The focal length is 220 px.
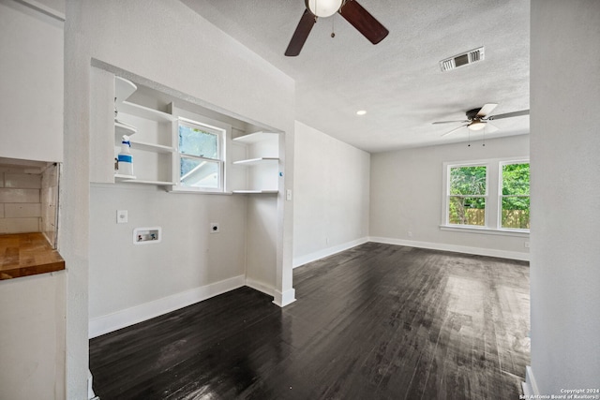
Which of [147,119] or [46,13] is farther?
[147,119]

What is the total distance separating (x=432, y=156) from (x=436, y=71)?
3.87 m

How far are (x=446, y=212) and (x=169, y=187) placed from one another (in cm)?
604

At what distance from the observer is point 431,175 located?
577 centimetres

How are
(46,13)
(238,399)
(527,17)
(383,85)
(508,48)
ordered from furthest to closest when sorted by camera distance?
1. (383,85)
2. (508,48)
3. (527,17)
4. (238,399)
5. (46,13)

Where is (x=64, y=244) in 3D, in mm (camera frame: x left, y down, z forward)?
(1246, 238, 1182)

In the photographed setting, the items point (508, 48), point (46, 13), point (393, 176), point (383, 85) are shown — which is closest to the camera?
point (46, 13)

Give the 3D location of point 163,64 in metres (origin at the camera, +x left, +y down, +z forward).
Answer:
(0.94, -0.94, 1.55)

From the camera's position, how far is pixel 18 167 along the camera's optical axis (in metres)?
1.27

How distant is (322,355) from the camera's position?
5.85 ft

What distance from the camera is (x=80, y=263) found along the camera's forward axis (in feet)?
4.05

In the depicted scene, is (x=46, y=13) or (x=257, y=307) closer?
(x=46, y=13)

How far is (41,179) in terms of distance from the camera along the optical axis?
1427 mm

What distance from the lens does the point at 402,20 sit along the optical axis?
1.72m

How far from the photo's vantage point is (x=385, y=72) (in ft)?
8.06

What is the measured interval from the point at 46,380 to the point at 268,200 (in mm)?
2217

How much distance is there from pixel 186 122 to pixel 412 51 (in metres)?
2.49

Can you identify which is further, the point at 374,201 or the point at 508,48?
the point at 374,201

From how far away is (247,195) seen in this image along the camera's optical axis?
10.3 feet

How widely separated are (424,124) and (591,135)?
12.3ft

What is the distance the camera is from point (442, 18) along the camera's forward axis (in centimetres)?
171

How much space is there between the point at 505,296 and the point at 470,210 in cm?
297

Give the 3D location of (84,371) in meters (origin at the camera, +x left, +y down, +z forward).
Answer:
(1.21, 0.97, 1.26)
